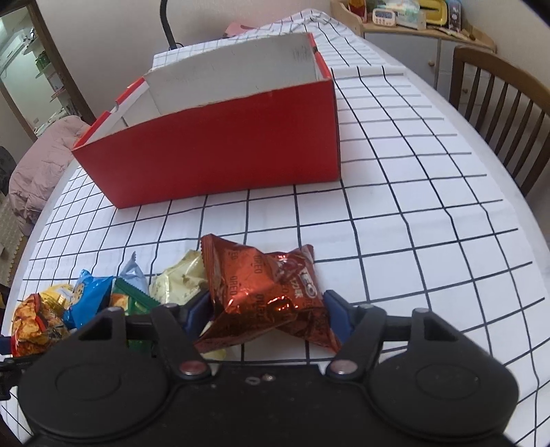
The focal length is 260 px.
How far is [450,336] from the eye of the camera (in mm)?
63

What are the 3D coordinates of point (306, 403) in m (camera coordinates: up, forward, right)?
(-0.036, 0.045, 0.008)

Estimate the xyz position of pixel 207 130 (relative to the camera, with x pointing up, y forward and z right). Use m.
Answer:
(0.085, 0.195, -0.052)

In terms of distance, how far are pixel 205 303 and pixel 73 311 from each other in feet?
0.47

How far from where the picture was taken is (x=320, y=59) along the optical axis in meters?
0.19

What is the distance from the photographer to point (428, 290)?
0.17 meters

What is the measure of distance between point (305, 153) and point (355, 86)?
25.4 centimetres

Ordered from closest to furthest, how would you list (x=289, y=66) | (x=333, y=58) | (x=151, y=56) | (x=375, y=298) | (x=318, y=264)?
(x=375, y=298) < (x=318, y=264) < (x=289, y=66) < (x=333, y=58) < (x=151, y=56)

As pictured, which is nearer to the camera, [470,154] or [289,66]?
[470,154]

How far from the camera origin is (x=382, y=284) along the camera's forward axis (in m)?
0.18

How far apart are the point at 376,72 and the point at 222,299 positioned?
455mm

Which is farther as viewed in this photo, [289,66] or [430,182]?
[289,66]

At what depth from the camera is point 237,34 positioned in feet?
2.51

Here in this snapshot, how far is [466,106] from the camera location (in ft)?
2.09

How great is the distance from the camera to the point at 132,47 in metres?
0.79

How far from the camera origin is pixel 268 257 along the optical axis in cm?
13.7

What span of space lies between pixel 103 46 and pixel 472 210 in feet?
4.56

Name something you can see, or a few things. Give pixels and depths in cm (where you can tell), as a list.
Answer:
- wooden chair (498,103)
- open red box (219,147): 21.2 cm
- pale packet (178,278): 17.1 cm
- side shelf (401,50): 58.7 cm
- copper-red Oreo bag (261,285): 12.0 cm
